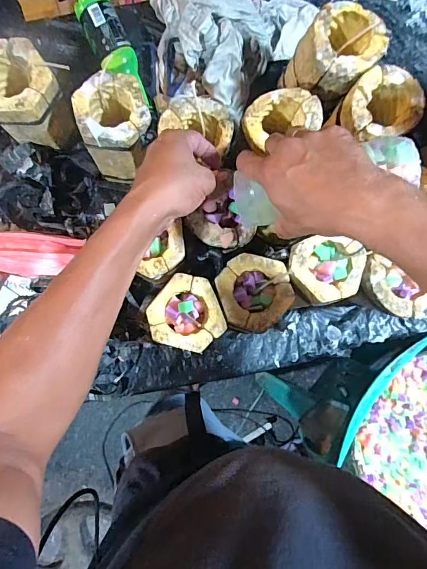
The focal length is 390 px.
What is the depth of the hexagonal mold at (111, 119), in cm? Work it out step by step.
Endpoints: (92, 75), (133, 178)
Physical size: about 15.0 cm
Size in the image = sqrt((133 - 92)^2 + (178 - 75)^2) = 111 px
Depth = focal length * physical size / size in the image = 390 * 15.0 / 111 = 52.7 cm
